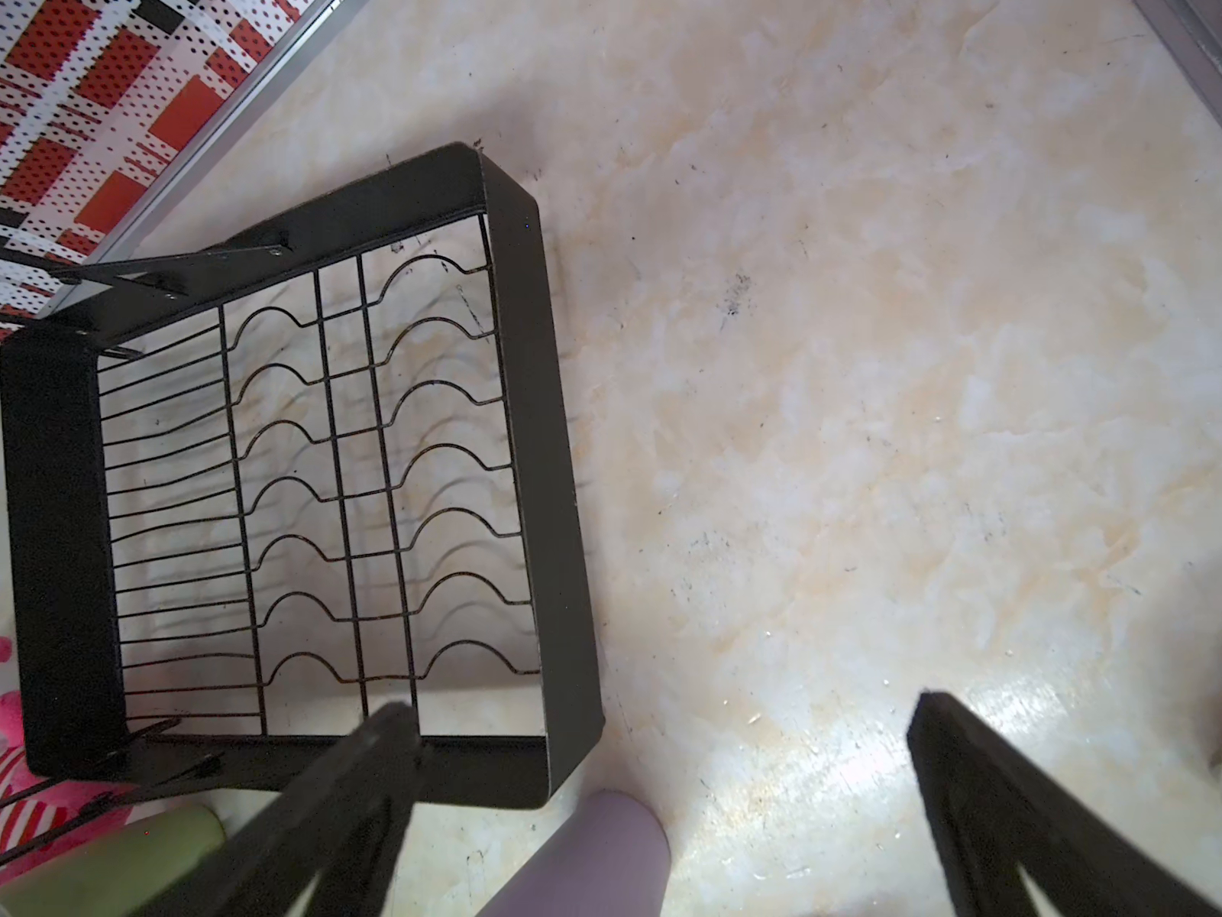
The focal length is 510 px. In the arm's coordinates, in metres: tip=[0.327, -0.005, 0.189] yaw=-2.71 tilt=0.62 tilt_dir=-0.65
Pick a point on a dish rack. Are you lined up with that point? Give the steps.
Dish rack: at (292, 482)
Spot straight below the gripper: (774, 583)
Gap right in the image ≈ -0.318 m
Gap up in the image ≈ 0.048 m
Image right, in the arm's axes = (cos(yaw), sin(yaw)) = (cos(-2.71), sin(-2.71)) = (-0.908, -0.418)
Image up, in the arm's axes = (-sin(yaw), cos(yaw)) = (0.418, -0.908)
Move = gap right × image right + gap up × image up = -0.318 × (-0.908, -0.418) + 0.048 × (0.418, -0.908) = (0.309, 0.089) m
New position = tip + move = (0.327, -0.005) + (0.309, 0.089) = (0.636, 0.084) m
Distance to move = √(0.309² + 0.089²) = 0.322 m
Lined up (within 0.02 m)? 0.322 ≥ 0.02, so no
